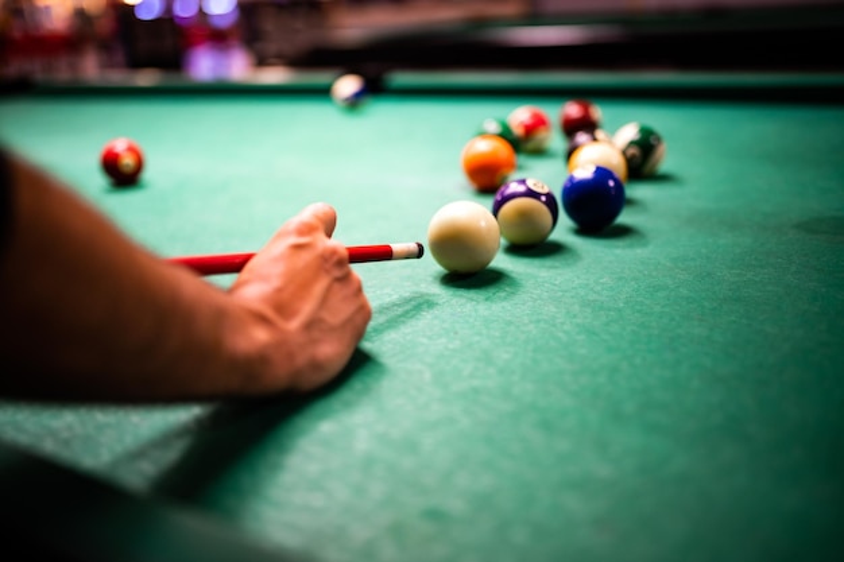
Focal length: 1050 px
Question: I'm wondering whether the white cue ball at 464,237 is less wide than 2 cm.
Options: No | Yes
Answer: No

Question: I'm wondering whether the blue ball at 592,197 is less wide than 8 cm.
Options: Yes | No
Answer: Yes

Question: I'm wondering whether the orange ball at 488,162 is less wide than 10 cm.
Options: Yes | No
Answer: Yes

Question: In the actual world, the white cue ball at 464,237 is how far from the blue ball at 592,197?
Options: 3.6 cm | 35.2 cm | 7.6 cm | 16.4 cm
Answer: 16.4 cm

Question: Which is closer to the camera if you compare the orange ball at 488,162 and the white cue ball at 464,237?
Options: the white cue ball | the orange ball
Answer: the white cue ball

